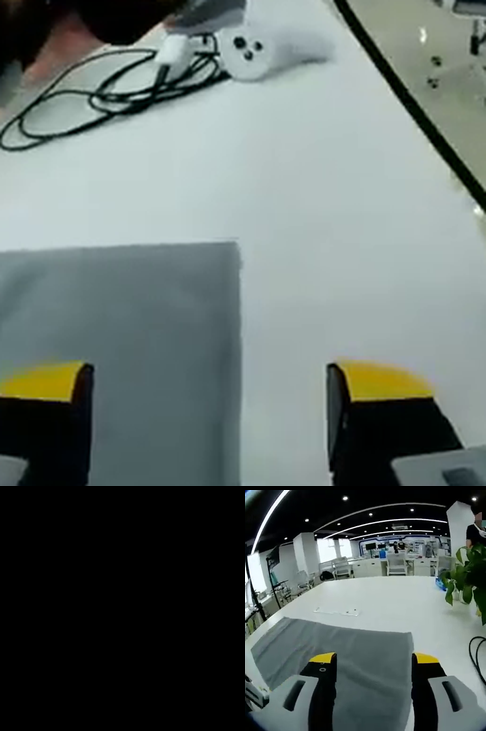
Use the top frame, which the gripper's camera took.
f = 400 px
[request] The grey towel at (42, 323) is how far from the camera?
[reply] 22.8 centimeters
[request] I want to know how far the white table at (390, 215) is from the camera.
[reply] 25.6 centimeters
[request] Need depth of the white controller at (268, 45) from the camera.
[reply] 40.5 centimeters
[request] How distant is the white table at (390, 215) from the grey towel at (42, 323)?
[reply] 23.8 centimeters
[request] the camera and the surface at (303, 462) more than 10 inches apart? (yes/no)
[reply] no
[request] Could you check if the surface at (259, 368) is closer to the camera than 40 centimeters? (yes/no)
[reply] yes
